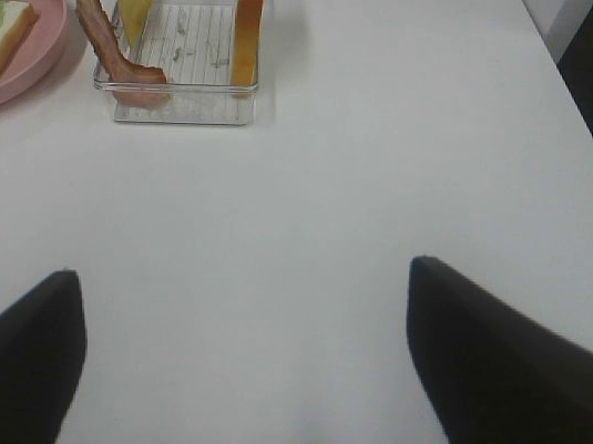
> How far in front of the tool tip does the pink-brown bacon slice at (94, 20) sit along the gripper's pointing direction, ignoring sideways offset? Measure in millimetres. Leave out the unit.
350
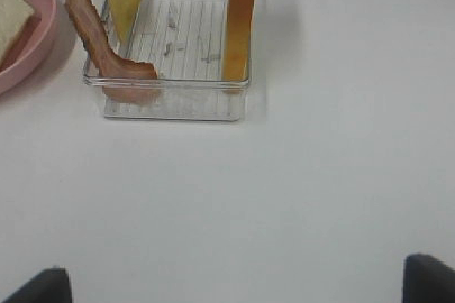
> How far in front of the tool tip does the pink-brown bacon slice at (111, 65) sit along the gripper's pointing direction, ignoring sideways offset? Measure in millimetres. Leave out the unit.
347
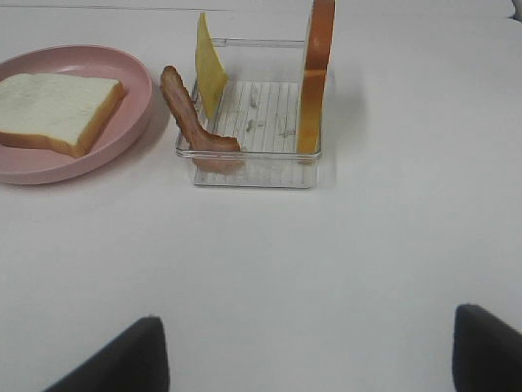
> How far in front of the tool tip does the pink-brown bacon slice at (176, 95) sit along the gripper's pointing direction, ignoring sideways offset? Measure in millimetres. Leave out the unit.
350
